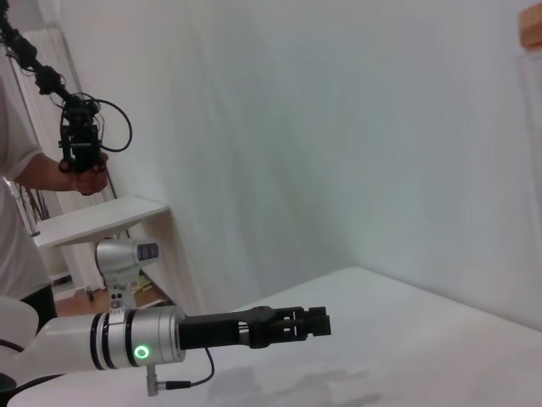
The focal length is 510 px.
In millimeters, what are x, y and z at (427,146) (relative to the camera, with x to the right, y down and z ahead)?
(212, -82, 725)

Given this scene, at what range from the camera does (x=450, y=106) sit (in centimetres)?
67.0

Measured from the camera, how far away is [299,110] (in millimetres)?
982

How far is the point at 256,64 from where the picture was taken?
1.078 metres

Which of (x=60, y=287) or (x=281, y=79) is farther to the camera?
(x=60, y=287)

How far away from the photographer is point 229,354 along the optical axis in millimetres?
767

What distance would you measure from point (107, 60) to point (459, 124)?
1856 millimetres

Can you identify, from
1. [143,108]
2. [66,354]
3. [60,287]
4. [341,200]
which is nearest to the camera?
[66,354]

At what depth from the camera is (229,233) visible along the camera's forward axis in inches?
59.72

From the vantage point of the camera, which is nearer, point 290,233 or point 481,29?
point 481,29

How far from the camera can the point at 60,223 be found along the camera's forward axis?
2335 mm

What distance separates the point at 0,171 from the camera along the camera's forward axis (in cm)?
107.0

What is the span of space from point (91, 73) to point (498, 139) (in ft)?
7.475

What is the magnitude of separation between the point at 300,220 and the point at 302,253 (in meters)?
0.087

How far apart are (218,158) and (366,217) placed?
0.625 m

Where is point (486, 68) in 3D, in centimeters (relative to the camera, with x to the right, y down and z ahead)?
(24.7, -16.0, 60.9)

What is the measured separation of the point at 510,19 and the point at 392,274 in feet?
1.496

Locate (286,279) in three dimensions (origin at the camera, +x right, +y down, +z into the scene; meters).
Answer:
(0.024, 0.183, 1.258)

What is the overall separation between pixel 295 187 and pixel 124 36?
3.661ft

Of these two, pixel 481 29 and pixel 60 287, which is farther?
pixel 60 287

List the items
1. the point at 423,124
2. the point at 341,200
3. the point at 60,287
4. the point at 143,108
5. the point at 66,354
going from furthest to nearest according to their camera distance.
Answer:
1. the point at 60,287
2. the point at 143,108
3. the point at 341,200
4. the point at 423,124
5. the point at 66,354

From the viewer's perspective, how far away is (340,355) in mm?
703

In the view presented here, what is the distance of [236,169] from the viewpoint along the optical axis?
1.332 metres
